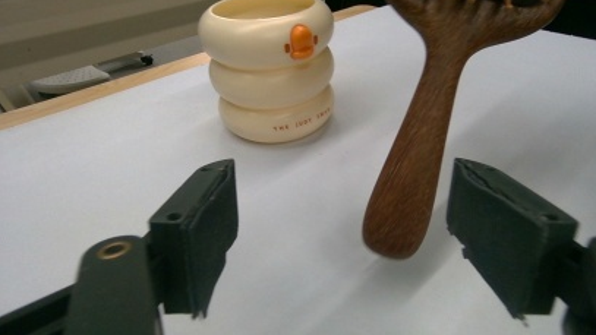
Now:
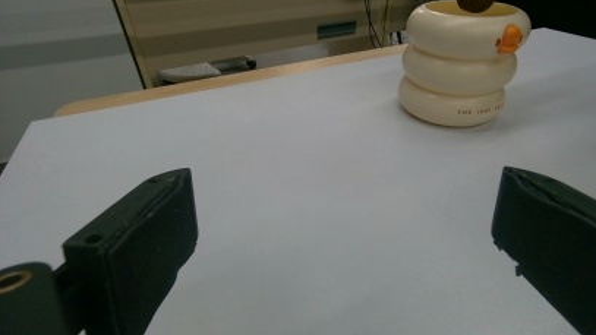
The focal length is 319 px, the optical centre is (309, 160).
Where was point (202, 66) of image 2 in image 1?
[85, 70]
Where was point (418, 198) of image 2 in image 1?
hidden
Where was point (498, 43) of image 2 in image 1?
[288, 49]
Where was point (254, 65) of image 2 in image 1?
[150, 61]
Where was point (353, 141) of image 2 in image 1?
[159, 183]
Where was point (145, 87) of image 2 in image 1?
[4, 109]
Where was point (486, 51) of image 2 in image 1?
[281, 61]
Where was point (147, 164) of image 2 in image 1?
out of view
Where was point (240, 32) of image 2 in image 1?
[115, 29]
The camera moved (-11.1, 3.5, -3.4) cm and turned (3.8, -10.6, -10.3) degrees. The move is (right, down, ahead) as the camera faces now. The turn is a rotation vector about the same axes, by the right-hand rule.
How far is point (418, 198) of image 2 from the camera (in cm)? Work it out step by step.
In image 1: hidden, so can't triangulate
Depth: about 22.8 cm
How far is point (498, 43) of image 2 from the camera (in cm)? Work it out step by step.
In image 1: (288, 49)
Lens distortion: small
With the camera's turn undone = (288, 49) rotated by (-3.8, 10.6, 10.3) degrees = (365, 74)
Disparity in x = 365 - 498 = -133 px
Pixels from centre = 365 - 309 = 56 px
Depth = (focal length * move right - pixels from centre * move ahead) / disparity = (319 * (-11.1) - 56 * (-3.4)) / (-133) = (-3540.9 - (-190.4)) / (-133) = -3350.5 / (-133) = 25.2 cm
